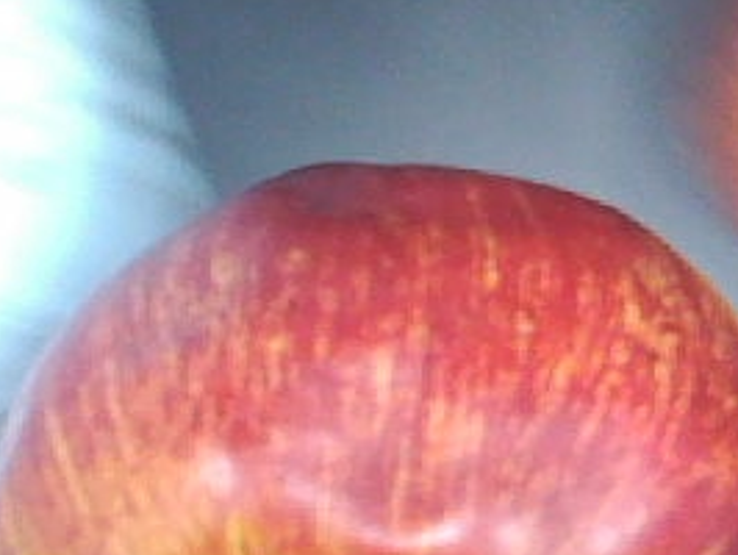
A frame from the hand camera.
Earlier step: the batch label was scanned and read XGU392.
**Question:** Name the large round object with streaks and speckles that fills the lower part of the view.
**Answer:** An apple

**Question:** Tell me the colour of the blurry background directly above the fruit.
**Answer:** The background above the fruit is bluish grey.

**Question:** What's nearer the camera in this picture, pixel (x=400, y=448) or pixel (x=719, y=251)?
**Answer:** pixel (x=400, y=448)

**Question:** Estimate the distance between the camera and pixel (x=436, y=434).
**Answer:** 9.6 cm

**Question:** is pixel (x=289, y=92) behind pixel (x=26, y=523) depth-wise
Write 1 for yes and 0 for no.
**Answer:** 1

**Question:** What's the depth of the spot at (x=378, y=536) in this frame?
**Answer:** 9.3 cm

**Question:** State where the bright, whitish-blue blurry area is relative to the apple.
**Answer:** The bright blurry area is next to the apple, at its upper left.

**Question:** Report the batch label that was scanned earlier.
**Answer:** The batch label scanned earlier was XGU392.

